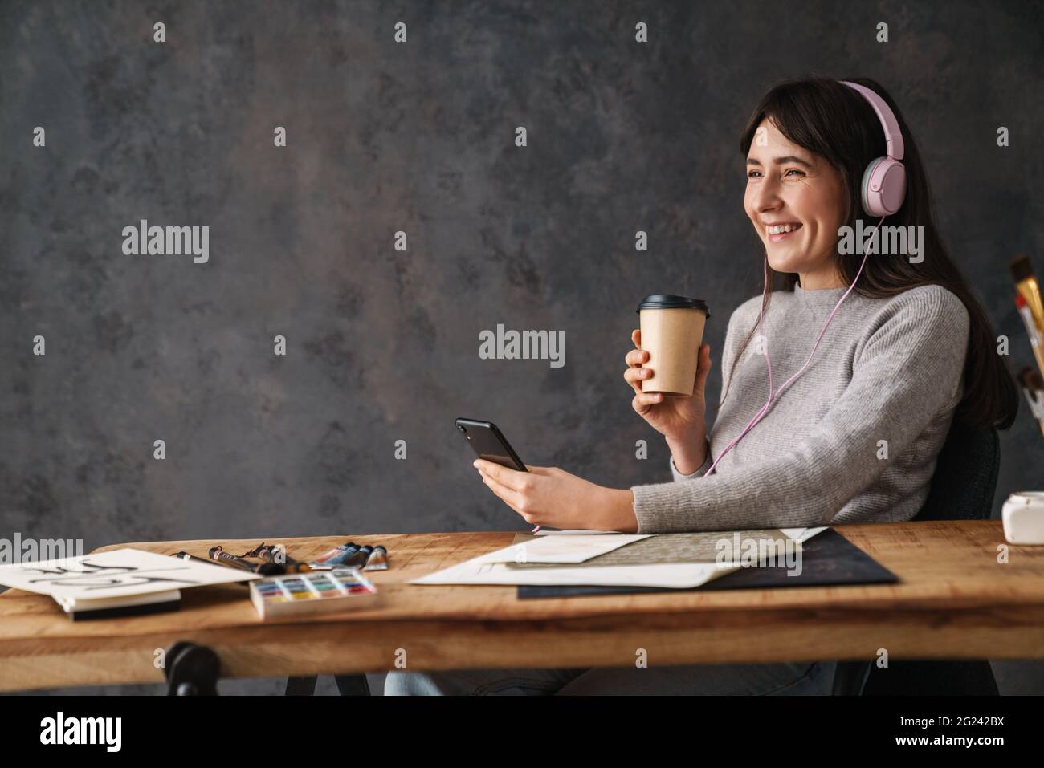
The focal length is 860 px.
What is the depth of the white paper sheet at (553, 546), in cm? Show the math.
Opposite edges: (478, 559), (649, 535)
True span ≈ 22.7 cm
Apparent span = √((649 - 478)² + (559 - 535)²) = 173 px
Distance from the camera = focal length · true span / apparent span = 860 · 22.7 / 173 = 112.8 cm
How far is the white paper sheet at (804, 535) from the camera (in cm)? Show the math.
Opposite edges: (780, 531), (827, 529)
True span ≈ 6.4 cm
Apparent span = √((827 - 780)² + (531 - 529)²) = 47 px
Distance from the camera = focal length · true span / apparent span = 860 · 6.4 / 47 = 117.1 cm
